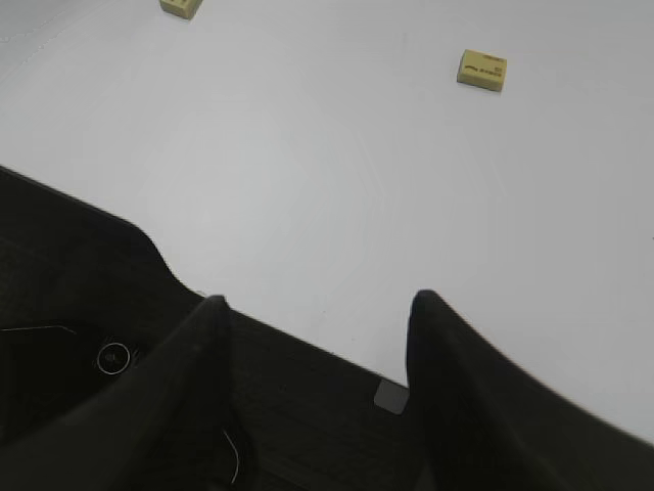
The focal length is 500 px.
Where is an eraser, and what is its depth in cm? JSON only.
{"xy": [482, 71], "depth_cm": 36.0}
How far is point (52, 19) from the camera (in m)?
0.363
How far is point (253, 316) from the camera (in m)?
0.309
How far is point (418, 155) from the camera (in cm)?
34.9
